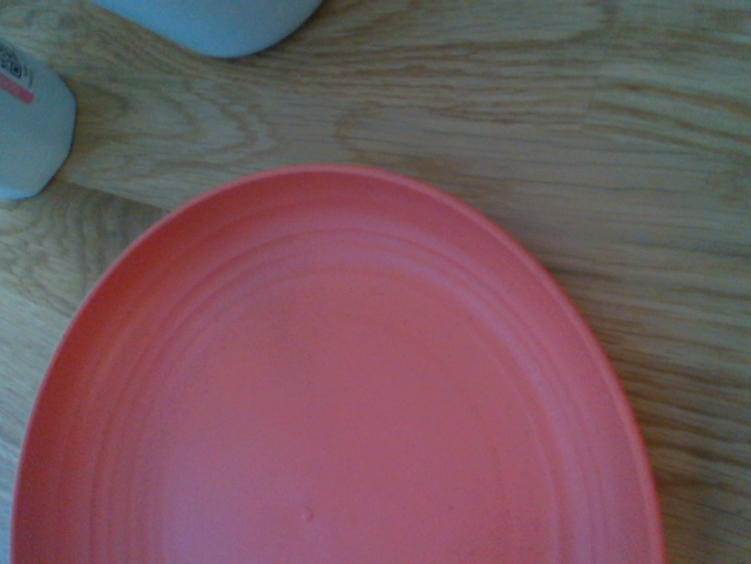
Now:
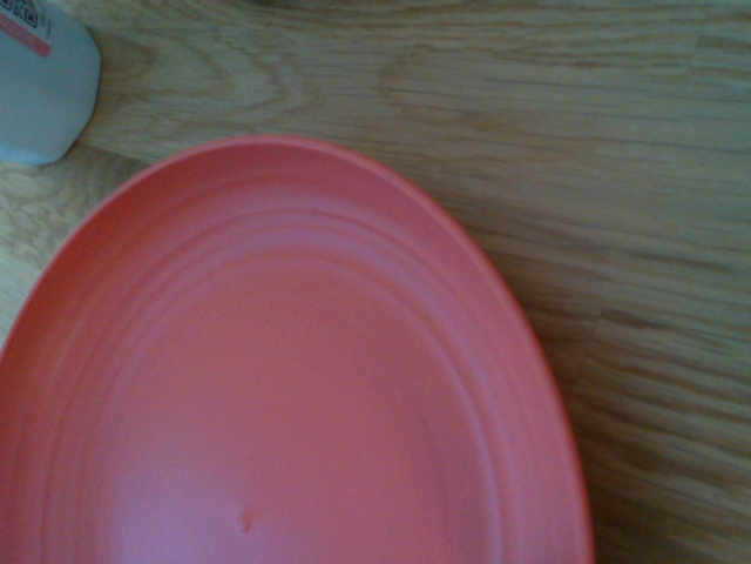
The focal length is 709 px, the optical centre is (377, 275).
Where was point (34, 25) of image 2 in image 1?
[19, 75]
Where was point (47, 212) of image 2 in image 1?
[25, 242]
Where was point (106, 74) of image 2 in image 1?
[81, 118]
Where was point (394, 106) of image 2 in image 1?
[349, 151]
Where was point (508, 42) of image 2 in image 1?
[442, 101]
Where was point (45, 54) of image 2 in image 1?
[28, 101]
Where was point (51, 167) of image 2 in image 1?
[27, 201]
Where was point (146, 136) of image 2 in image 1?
[122, 174]
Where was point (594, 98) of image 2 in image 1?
[511, 147]
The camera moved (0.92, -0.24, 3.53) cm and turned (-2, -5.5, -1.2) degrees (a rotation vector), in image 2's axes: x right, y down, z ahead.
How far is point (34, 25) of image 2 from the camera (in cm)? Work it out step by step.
Same point in image 1: (19, 75)
Lens distortion: small
Corrected for the turn = (19, 75) rotated by (2, 5.5, 1.2) degrees = (102, 50)
Disparity in x = 102 − 34 = 68 px
Pixels from centre = 102 − 377 = -275 px
Depth = (focal length × move right − pixels from centre × move ahead) ÷ disparity = (709 × 0.92 − (-275) × 3.53) ÷ 68 = (652.28 − (-970.75)) ÷ 68 = 1623.03 ÷ 68 = 23.9 cm
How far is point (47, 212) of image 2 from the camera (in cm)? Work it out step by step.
Same point in image 1: (25, 242)
Lens distortion: small
Corrected for the turn = (25, 242) rotated by (2, 5.5, 1.2) degrees = (106, 213)
Disparity in x = 106 − 47 = 59 px
Pixels from centre = 106 − 377 = -271 px
Depth = (focal length × move right − pixels from centre × move ahead) ÷ disparity = (709 × 0.92 − (-271) × 3.53) ÷ 59 = (652.28 − (-956.63)) ÷ 59 = 1608.91 ÷ 59 = 27.3 cm
